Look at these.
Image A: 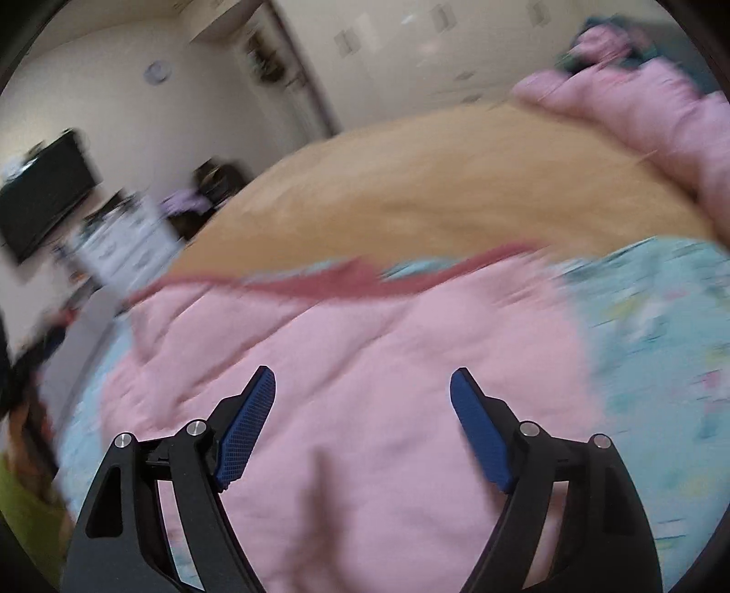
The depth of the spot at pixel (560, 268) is 10 inches.
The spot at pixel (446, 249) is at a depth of 14 inches.
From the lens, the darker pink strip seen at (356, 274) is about 13 inches away.
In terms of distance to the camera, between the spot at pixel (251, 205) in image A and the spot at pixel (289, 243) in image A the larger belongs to the spot at pixel (251, 205) in image A.
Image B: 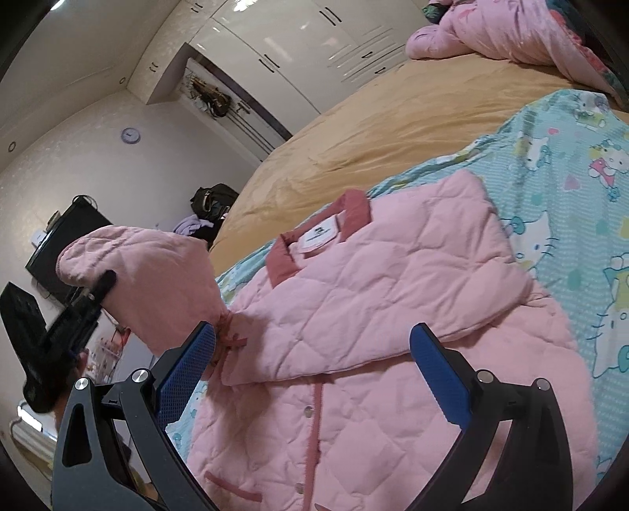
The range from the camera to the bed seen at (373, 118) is 29 inches.
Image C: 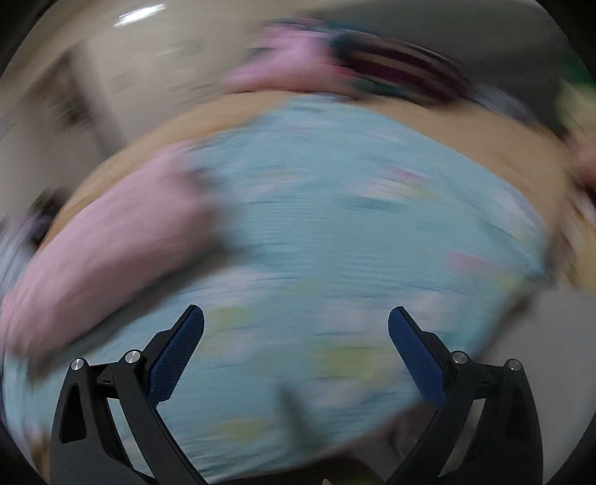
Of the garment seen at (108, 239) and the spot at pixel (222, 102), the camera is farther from the spot at pixel (222, 102).
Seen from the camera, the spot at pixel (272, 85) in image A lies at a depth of 87 inches.
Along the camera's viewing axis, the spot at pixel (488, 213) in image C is 8 inches out.
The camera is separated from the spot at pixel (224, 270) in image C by 9 inches.
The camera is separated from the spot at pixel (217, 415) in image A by 3 inches.
